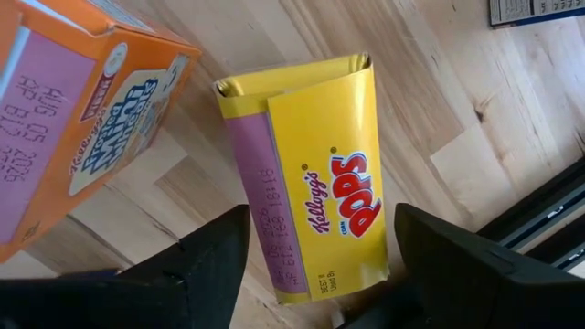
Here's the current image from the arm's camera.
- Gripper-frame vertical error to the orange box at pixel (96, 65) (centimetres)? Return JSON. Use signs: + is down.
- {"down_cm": -5.3}
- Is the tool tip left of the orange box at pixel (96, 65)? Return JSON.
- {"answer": false}
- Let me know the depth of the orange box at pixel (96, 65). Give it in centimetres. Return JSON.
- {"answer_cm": 6.7}
